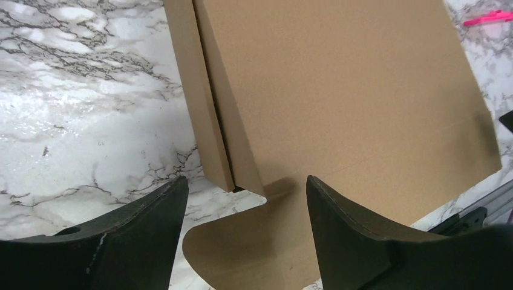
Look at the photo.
With respect to the gripper, is the cardboard at (344, 98) located on the left or on the right? -> Right.
What distance along the pointing axis separates the jaws from the cardboard at (344, 98)? Give it in cm. -> About 6.1 centimetres.
